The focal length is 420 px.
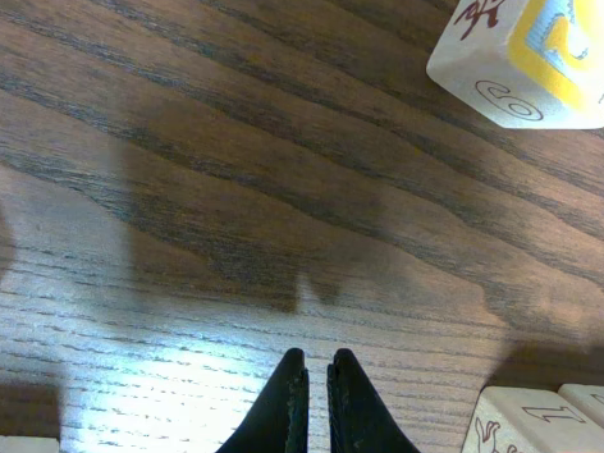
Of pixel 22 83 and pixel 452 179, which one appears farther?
pixel 452 179

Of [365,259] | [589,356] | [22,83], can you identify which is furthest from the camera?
[589,356]

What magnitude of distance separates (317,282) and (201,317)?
3.1 centimetres

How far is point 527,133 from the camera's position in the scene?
112mm

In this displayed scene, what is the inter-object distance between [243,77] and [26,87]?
0.045 m

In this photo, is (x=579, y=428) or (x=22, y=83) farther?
(x=579, y=428)

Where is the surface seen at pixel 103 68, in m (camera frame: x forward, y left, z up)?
(0.089, 0.042, 0.033)

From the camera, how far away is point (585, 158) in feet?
0.387

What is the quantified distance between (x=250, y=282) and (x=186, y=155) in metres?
0.035

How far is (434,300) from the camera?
0.118 meters

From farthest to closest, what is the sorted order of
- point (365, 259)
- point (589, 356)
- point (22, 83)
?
point (589, 356) → point (365, 259) → point (22, 83)

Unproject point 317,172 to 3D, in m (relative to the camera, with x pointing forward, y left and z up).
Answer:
(0.103, -0.004, 0.013)

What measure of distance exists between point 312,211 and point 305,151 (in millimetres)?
15

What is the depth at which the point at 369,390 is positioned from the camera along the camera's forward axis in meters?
0.072

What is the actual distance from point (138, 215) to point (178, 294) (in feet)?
0.070

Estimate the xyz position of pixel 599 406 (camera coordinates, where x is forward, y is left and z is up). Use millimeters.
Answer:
(124, -92, -55)

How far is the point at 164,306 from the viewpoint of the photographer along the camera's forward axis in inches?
4.04

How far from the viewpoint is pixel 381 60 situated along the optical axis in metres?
0.100

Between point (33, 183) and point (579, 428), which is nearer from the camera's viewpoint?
point (33, 183)

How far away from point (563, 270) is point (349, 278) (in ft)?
0.228

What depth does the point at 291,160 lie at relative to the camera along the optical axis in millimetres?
101

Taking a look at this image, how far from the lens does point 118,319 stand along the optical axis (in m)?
0.101

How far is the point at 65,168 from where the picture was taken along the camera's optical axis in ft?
0.300
